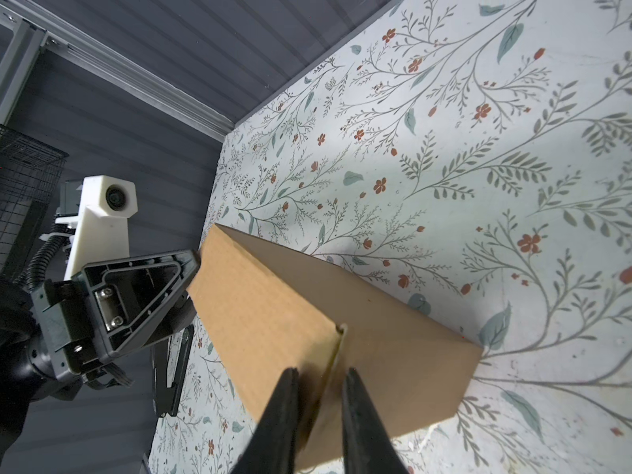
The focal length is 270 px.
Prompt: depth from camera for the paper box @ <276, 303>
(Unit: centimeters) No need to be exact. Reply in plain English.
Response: I'd say 12 centimetres.

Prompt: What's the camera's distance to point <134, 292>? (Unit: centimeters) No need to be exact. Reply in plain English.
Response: Depth: 21 centimetres.

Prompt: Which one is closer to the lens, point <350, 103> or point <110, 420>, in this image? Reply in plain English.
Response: I'd say point <350, 103>.

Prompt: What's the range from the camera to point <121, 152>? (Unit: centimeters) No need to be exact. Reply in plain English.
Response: The camera is 59 centimetres from point <121, 152>.

